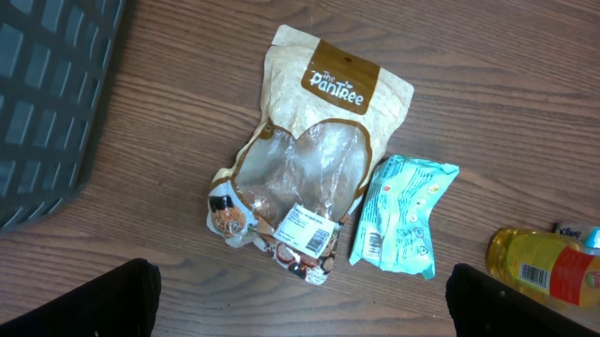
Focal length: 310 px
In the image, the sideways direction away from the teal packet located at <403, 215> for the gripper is left.
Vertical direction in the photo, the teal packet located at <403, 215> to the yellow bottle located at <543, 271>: down.
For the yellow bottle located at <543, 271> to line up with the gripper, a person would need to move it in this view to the left.
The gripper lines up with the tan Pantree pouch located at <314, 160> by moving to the right.
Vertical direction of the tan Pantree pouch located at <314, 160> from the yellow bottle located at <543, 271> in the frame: up
